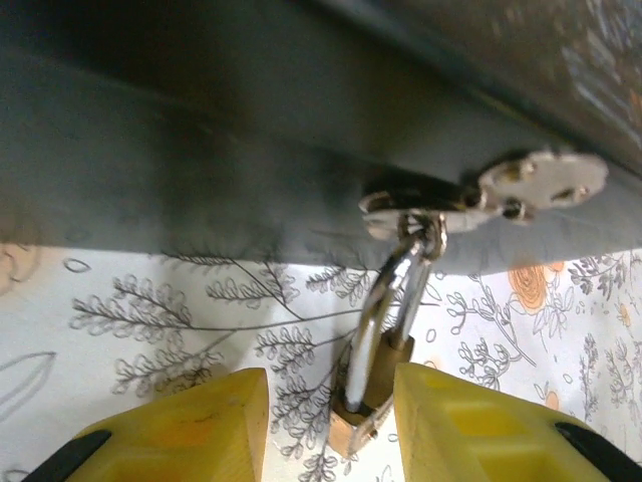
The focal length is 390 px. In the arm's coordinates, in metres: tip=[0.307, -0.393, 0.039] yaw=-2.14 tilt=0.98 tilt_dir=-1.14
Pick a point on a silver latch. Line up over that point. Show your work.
Silver latch: pixel (482, 196)
Where the gripper would land: (332, 384)
Gap right in the picture ~ -0.012 m, after correcting for the viewing angle (in raw pixels, the point is right of the landing spot)
Gap up in the picture ~ 0.027 m
Picture right, in the arm's axes = (cos(yaw), sin(yaw)) = (cos(-2.14), sin(-2.14)) = (-0.539, -0.842)
Picture up, in the arm's axes = (-sin(yaw), cos(yaw)) = (0.842, -0.539)
Move = gap right * picture right + gap up * picture up = -0.012 * (-0.539, -0.842) + 0.027 * (0.842, -0.539) = (0.029, -0.004) m
Target = tip + move = (0.307, -0.393) + (0.029, -0.004) = (0.336, -0.397) m
Distance to move = sqrt(0.029**2 + (-0.004)**2) = 0.029 m
Lined up already (within 0.02 m)? 0.029 >= 0.02, so no
